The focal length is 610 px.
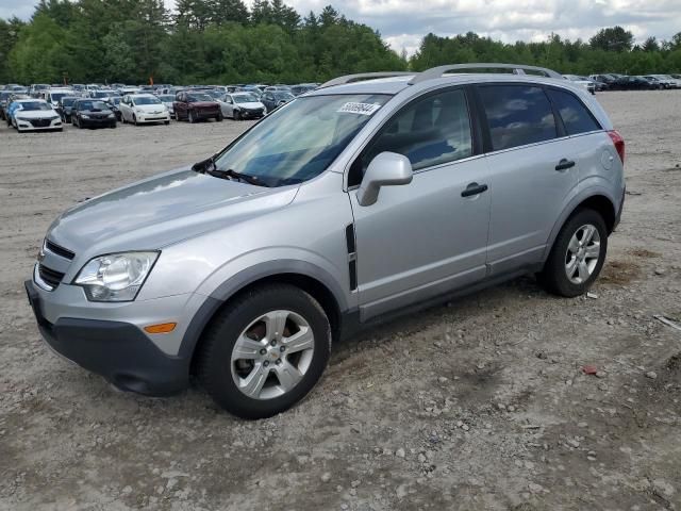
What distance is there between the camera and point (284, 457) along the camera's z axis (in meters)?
3.06

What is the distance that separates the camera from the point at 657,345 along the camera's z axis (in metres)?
4.12

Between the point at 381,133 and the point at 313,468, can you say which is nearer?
the point at 313,468

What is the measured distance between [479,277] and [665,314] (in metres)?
1.58

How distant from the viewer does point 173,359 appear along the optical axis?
2.98 m

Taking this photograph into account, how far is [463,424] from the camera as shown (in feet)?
10.8

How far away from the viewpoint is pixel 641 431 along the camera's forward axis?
3.17 m

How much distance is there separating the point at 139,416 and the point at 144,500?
0.75 metres

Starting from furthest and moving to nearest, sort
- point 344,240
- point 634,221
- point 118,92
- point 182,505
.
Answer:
point 118,92
point 634,221
point 344,240
point 182,505

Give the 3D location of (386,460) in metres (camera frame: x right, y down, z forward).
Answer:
(0.23, 1.01, 3.01)

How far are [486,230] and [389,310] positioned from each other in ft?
3.03

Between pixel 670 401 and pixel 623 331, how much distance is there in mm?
979

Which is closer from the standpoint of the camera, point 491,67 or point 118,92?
point 491,67

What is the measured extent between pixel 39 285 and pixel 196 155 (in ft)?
41.8

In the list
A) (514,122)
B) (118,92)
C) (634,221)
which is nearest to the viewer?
(514,122)

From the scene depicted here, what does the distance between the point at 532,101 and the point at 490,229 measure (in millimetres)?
1155

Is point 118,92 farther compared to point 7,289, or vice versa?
point 118,92

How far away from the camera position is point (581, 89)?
5035 millimetres

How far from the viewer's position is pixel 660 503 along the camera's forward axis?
2.65 metres

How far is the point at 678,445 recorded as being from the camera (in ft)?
10.00

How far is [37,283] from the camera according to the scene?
3387 millimetres

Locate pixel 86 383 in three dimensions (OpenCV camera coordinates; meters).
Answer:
(-1.60, 0.81, 3.83)

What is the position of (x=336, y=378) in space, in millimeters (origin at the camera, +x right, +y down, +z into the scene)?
(-23, 770, 3811)
